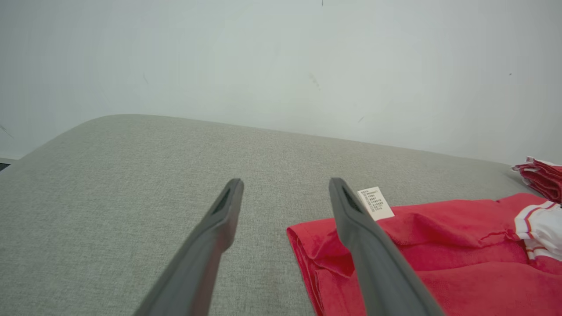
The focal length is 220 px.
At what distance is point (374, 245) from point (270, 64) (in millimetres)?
535

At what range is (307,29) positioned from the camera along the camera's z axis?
19.71 inches

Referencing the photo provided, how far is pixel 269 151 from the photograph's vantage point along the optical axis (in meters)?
0.340

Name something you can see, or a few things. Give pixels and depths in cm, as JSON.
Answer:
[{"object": "garment", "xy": [439, 254], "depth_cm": 20.9}]

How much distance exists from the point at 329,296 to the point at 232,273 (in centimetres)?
7.7

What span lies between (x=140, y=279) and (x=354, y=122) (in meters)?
0.596

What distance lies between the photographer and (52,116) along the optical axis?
0.607 metres

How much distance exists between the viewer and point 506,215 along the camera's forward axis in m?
0.260

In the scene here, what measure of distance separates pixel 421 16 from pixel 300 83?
319mm

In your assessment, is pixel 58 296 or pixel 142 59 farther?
pixel 142 59

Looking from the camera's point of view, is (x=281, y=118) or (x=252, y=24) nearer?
(x=252, y=24)

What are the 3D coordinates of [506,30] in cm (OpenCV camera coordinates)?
(57.0, -30.2, 50.3)

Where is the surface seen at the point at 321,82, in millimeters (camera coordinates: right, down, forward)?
(109, -180, 564)

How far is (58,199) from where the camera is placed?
0.213 metres

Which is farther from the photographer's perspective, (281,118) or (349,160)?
(281,118)

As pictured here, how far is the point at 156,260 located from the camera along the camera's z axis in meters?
0.173

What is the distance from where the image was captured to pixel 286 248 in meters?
0.198

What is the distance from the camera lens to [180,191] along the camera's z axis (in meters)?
0.240
